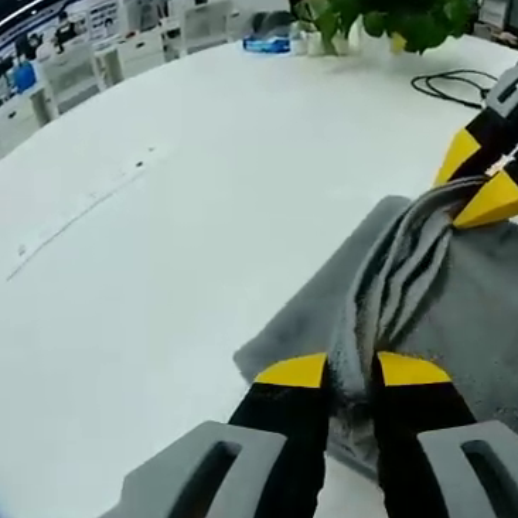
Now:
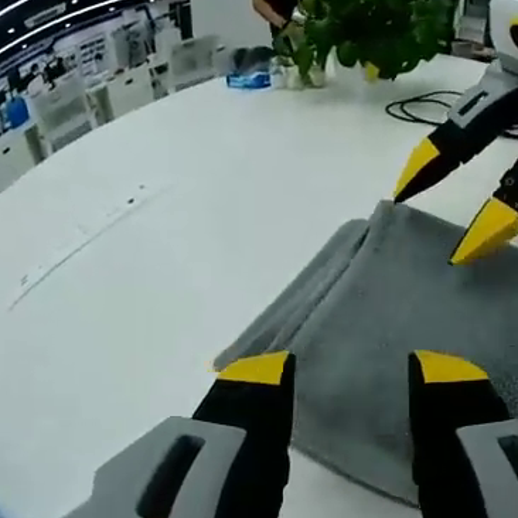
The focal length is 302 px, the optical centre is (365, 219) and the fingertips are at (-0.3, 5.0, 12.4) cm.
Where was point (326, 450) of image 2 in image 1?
[361, 455]
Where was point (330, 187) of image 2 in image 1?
[356, 160]
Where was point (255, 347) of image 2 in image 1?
[281, 338]
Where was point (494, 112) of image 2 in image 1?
out of view
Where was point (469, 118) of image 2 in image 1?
[510, 106]
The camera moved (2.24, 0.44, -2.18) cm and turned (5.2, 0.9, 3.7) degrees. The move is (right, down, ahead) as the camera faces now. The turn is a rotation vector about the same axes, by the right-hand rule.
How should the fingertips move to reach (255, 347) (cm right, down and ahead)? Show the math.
Match in image 1: (281, 338)
Lens distortion: too large to triangulate
Estimated depth ≈ 17.7 cm
Right of the camera ≈ -7.2 cm
Down from the camera ≈ 8.4 cm
Offset = (right, down, depth) - fingertips = (-7.2, 8.4, 17.7) - (-0.3, 5.0, 12.4) = (-6.9, 3.4, 5.3) cm
Between the fingers? no
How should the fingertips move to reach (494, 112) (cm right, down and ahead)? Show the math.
Match in image 1: out of view, so can't triangulate
Estimated depth ≈ 19.5 cm
Right of the camera ≈ 9.4 cm
Down from the camera ≈ -7.8 cm
Offset = (right, down, depth) - fingertips = (9.4, -7.8, 19.5) - (-0.3, 5.0, 12.4) = (9.7, -12.8, 7.1) cm
Between the fingers? no
